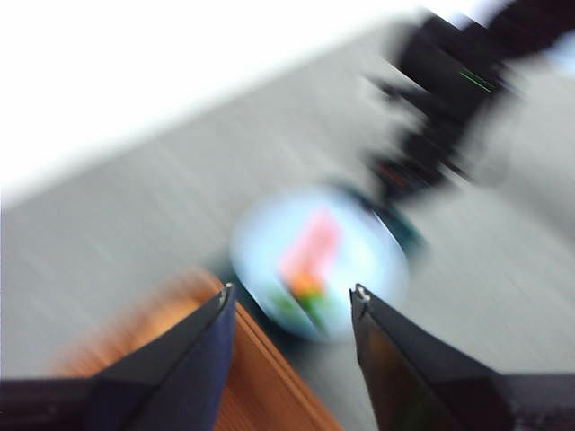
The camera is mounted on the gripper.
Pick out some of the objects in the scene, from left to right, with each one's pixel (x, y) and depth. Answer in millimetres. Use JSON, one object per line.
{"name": "brown wooden tray", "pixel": [262, 391], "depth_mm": 417}
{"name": "light blue plate", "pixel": [368, 254], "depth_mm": 544}

